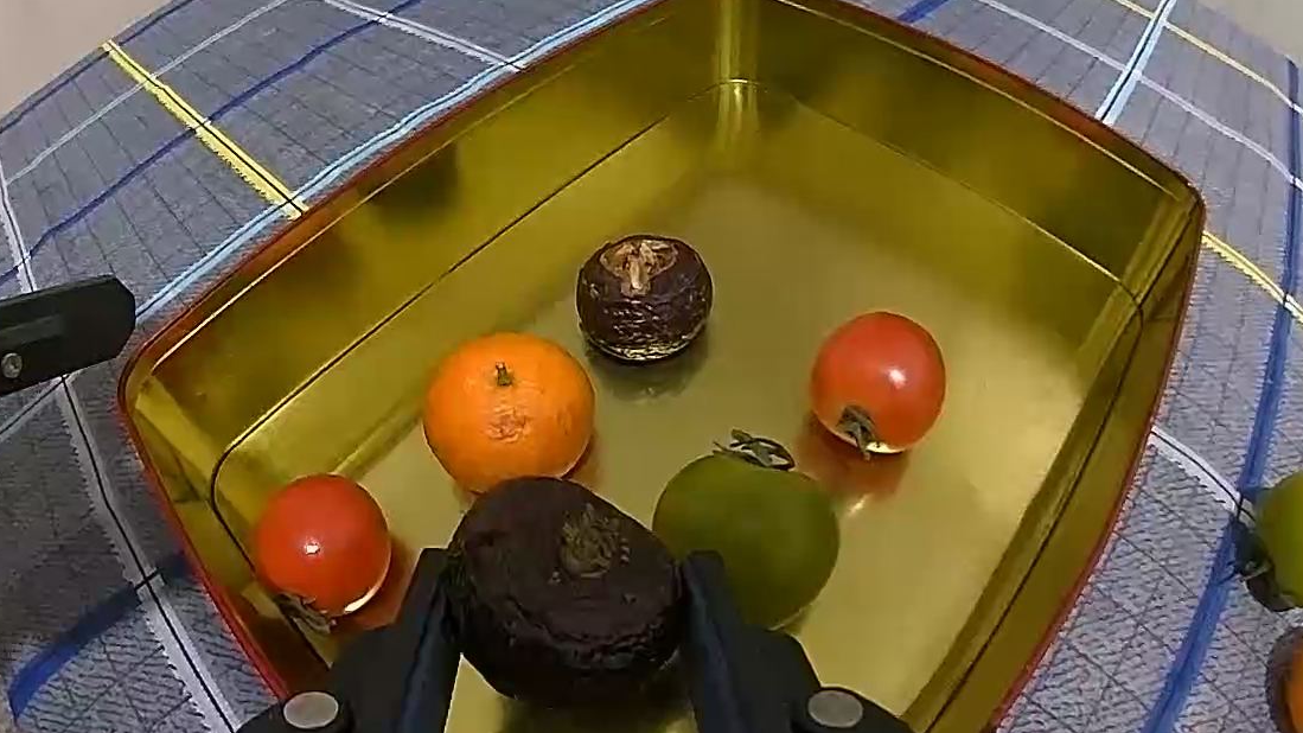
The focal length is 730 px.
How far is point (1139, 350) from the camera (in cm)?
15.4
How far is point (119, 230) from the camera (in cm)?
26.4
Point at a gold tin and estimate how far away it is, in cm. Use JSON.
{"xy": [1151, 244], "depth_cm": 16.1}
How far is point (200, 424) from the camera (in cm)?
17.1
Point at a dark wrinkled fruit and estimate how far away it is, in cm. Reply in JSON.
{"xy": [564, 588], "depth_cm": 10.1}
